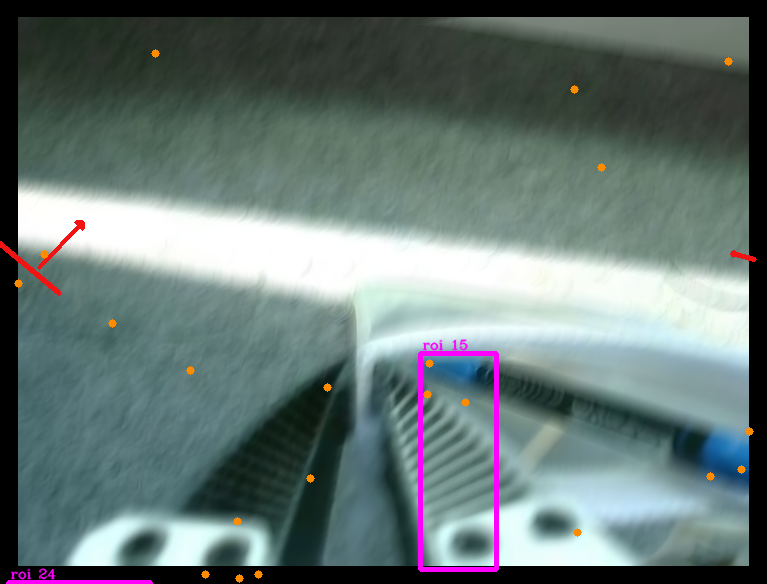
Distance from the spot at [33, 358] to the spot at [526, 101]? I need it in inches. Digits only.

13.2

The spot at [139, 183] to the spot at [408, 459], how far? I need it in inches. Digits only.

10.4

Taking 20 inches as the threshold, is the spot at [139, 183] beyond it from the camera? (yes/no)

no

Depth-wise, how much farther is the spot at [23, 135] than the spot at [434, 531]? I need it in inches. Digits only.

8.6

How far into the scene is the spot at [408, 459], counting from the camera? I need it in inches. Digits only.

3.7

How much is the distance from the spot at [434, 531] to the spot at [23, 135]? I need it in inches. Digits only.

13.0

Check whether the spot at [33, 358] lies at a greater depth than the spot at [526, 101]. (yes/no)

no

